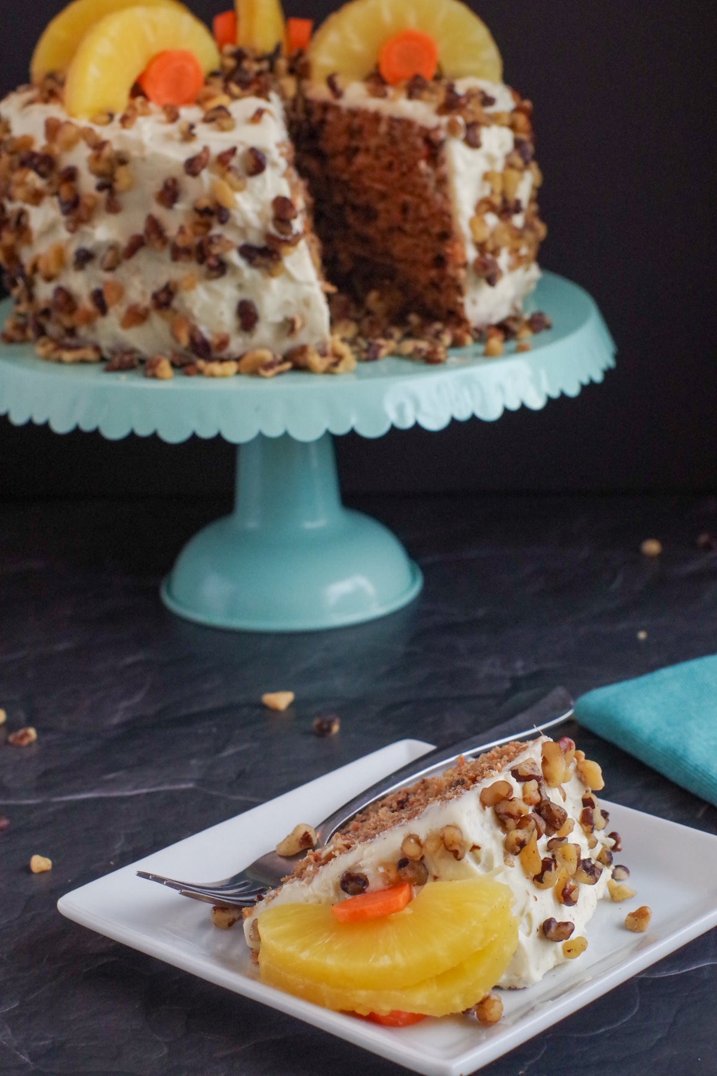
(1) delta depth point column 187, row 176 vs the cake on plate located at column 444, row 887? [metres] Tell me briefly.
Solution: 0.305 meters more distance.
(2) What depth does the camera see the carrot slice located at column 373, row 904 at? [metres] Tell me briefly.
Solution: The depth is 0.641 meters.
(3) how far away is the silver fork located at column 388, row 785 from the camera in this shot
[metres] Tell me briefly.
Solution: Estimated at 0.771 meters.
(4) whats closer to the camera the pineapple slice located at column 395, row 951 or point column 103, row 158
Tell me briefly.
Solution: I'd say the pineapple slice located at column 395, row 951.
(5) Point column 52, row 370 — depth? [metres] Tell me briefly.
Solution: Around 0.988 meters.
(6) In this picture, how far from the camera is point column 79, row 116? [metres] Tell me briefly.
Solution: 0.973 meters.
